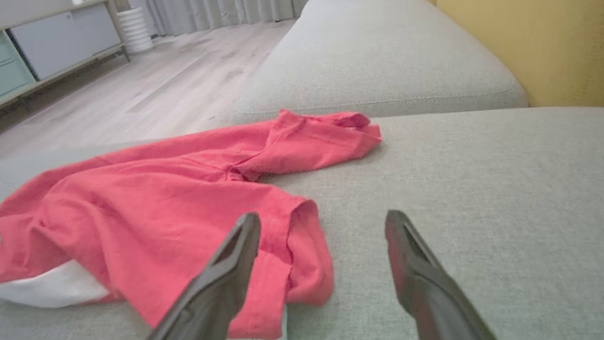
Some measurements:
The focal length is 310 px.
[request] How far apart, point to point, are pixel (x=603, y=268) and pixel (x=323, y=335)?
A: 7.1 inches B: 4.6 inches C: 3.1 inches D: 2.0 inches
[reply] A
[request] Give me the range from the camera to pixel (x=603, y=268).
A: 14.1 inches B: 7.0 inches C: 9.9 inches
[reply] B
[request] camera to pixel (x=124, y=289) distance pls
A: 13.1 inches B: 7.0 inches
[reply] B
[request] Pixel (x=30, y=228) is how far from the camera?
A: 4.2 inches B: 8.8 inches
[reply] B
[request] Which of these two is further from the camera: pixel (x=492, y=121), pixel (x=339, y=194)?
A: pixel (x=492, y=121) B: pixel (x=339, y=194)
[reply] A
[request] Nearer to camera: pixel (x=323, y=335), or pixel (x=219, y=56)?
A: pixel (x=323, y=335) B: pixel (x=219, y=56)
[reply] A
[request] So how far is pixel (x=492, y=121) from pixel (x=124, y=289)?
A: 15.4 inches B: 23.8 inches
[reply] A
